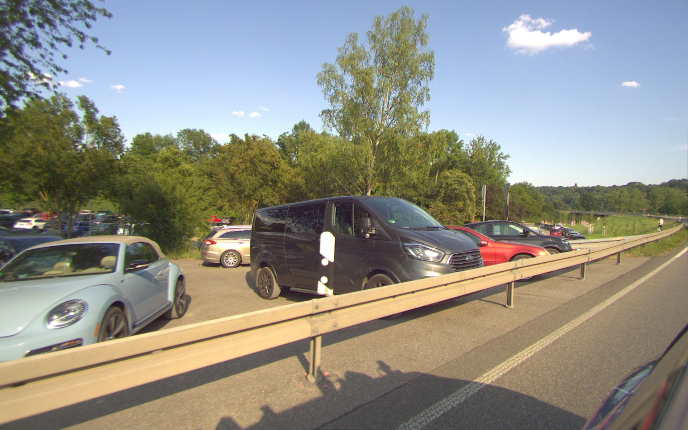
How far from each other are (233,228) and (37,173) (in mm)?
19391

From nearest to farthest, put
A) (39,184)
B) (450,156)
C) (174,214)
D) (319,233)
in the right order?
(319,233), (174,214), (39,184), (450,156)

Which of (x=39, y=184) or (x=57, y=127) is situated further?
(x=39, y=184)

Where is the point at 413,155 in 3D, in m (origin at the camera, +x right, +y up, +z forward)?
(4.52, 3.22, 21.64)

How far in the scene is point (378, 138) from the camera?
23170 mm

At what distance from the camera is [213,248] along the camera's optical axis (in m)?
12.7

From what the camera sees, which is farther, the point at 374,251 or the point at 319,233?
the point at 319,233

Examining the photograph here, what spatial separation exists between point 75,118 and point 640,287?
3021 cm

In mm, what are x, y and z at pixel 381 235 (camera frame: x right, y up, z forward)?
(658, -373, 5504)

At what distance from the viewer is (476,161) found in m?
75.1

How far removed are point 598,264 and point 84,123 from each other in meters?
29.7

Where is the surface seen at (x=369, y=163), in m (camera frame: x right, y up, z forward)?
(1.82, 2.78, 21.81)

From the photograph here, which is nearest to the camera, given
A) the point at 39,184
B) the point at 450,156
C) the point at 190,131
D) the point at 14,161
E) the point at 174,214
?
the point at 174,214

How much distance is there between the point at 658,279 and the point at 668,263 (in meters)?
3.74

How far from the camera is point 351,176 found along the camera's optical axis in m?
22.8

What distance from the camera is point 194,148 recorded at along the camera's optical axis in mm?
76243

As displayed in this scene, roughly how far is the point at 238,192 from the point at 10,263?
24.2 m

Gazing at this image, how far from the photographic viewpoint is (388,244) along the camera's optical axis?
17.8 feet

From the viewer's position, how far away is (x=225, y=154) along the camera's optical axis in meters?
27.9

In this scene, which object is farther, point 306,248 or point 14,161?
point 14,161

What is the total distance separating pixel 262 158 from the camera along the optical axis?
27.3m

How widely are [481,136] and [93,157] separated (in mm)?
73990

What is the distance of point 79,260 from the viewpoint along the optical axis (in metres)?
5.72
